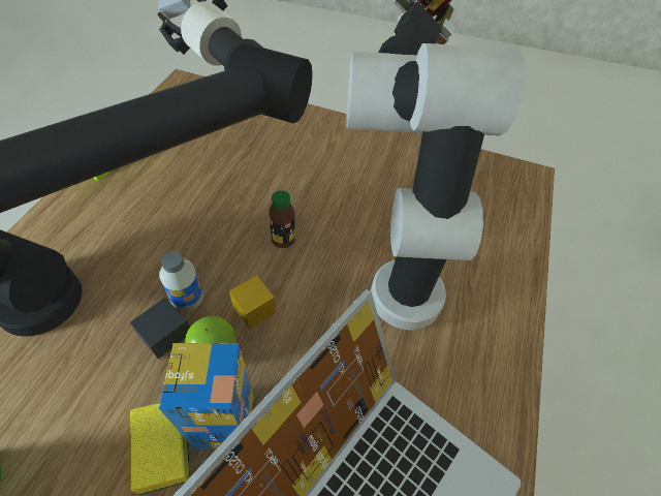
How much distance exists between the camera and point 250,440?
44.4 cm

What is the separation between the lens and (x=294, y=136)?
3.203 ft

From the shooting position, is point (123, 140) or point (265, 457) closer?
point (265, 457)

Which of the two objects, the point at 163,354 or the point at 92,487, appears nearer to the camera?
the point at 92,487

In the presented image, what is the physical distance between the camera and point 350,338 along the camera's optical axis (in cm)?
52.8

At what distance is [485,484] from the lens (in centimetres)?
57.1

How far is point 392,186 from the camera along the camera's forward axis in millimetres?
901

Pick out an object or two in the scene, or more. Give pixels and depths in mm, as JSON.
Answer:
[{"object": "box", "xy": [206, 392], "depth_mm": 455}, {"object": "bottle", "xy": [181, 281], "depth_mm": 648}, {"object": "sponge", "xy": [156, 452], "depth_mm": 551}]

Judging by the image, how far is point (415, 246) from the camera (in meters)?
0.55

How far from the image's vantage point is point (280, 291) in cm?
74.0

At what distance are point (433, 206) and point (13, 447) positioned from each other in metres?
0.63

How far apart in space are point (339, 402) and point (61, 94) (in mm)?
2568

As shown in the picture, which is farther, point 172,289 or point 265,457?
point 172,289

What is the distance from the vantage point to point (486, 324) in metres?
0.72

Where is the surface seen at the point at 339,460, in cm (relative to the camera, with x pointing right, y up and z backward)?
(1.2, -28.0, -57.9)

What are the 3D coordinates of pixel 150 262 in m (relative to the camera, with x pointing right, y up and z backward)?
(-0.312, -0.026, -0.761)

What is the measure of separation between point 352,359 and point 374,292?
18.4 cm

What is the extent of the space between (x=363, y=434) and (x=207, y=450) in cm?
21.1
